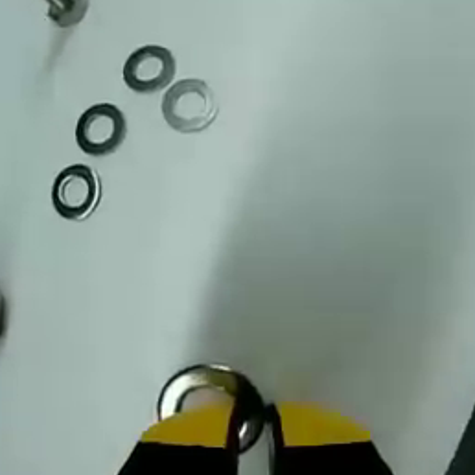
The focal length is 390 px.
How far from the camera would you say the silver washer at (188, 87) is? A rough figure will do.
approx. 13 centimeters
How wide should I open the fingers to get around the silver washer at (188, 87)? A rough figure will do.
approx. 2 centimeters
